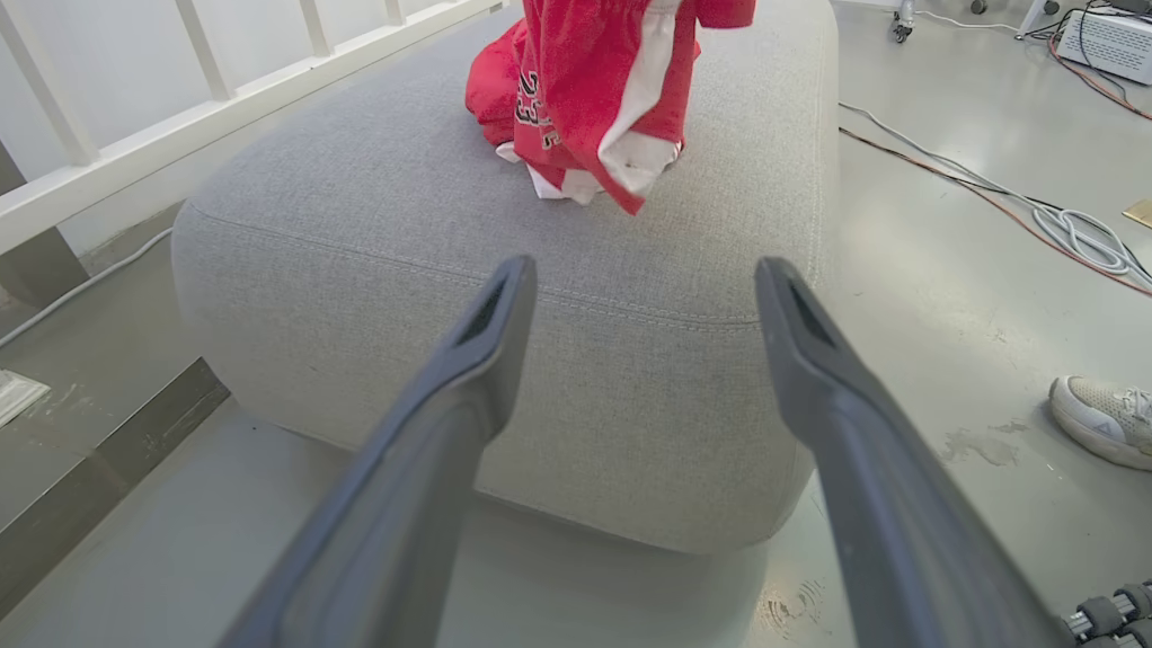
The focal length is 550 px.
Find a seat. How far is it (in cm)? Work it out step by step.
Location: (413, 194)
Opposite edges: (171, 264), (832, 264)
Size in the image = 832 - 171 = 661 px
Physical size ≈ 50.9 cm
Distance = focal length × physical size / size in the image = 550 × 50.9 / 661 = 42.4 cm
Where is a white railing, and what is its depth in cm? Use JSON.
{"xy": [131, 160], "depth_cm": 60.8}
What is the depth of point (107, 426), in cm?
52.0
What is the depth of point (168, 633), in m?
0.44
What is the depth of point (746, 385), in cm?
33.9
